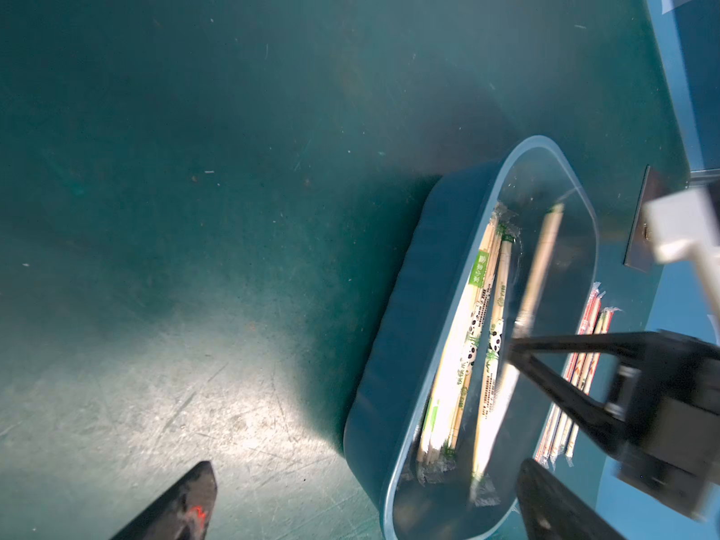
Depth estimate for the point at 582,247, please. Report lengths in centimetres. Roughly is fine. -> 24 cm
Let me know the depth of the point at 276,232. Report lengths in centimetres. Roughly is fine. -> 16 cm
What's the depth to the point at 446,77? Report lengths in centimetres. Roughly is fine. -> 21 cm
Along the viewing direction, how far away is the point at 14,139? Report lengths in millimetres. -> 107 mm
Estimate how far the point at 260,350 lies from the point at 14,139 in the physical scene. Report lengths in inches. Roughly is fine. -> 5 in
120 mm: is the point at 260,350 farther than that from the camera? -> yes
